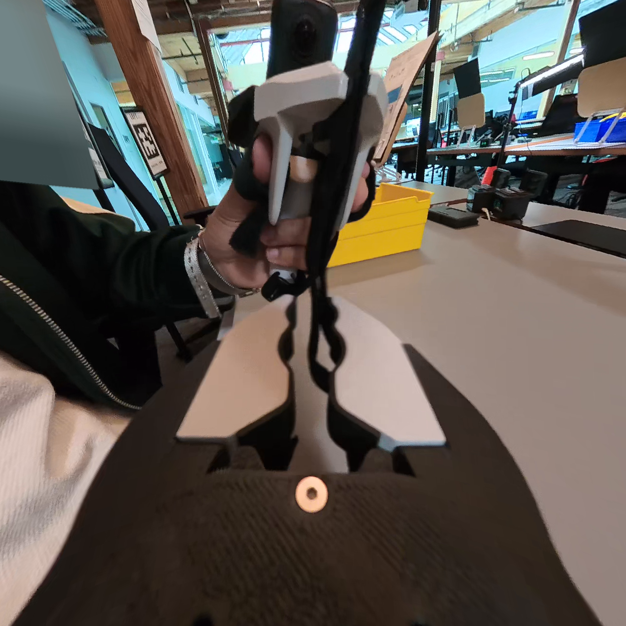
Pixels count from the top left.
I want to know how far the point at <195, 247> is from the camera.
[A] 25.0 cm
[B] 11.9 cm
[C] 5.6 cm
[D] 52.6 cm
[A]
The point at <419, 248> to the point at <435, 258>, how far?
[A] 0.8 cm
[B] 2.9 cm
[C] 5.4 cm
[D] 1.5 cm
[C]
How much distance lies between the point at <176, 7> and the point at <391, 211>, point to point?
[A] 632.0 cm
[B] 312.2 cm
[A]
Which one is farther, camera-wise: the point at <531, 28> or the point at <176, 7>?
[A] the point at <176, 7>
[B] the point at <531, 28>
[B]
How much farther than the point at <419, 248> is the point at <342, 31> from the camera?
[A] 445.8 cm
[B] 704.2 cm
[A]
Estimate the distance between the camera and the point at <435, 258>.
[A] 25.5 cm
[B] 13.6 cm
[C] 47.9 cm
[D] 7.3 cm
[C]
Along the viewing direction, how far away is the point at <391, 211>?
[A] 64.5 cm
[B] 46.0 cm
[B]
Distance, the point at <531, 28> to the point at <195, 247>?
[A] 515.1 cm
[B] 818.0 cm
[B]
